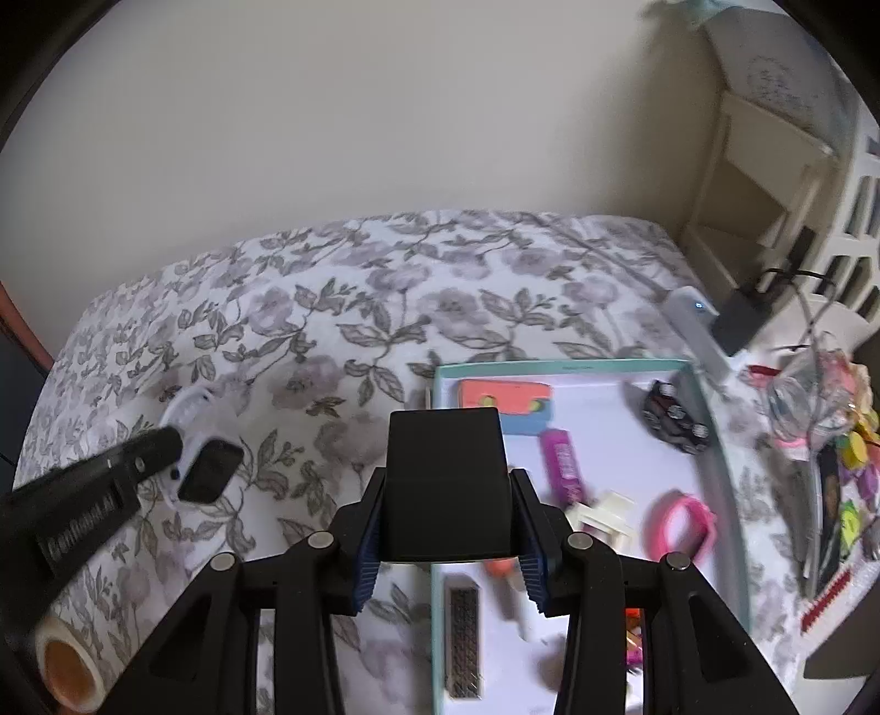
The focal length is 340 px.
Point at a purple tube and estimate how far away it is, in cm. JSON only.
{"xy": [564, 465], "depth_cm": 22.5}
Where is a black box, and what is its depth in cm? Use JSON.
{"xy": [446, 484], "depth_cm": 9.9}
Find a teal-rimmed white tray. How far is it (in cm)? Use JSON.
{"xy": [556, 364], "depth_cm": 25.6}
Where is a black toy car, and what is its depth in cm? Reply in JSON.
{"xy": [674, 416], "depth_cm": 22.0}
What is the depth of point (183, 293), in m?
0.398
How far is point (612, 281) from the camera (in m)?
0.346
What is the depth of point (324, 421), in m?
0.270
